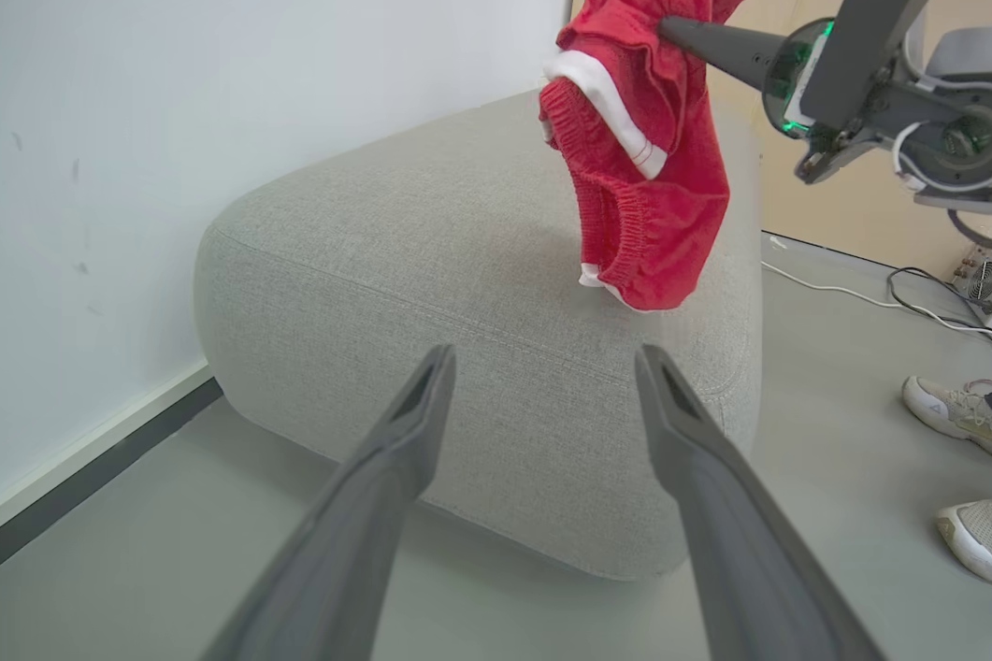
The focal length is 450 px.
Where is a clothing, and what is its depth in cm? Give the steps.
Location: (625, 106)
Endpoints: (546, 136), (719, 151)
Span in pixels = sqrt((719 - 546)**2 + (151 - 136)**2) = 174 px
True span ~ 10.8 cm
Depth = focal length * true span / span in pixels = 450 * 10.8 / 174 = 27.9 cm
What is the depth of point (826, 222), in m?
1.329
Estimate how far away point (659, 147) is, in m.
0.271
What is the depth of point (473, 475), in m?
0.401
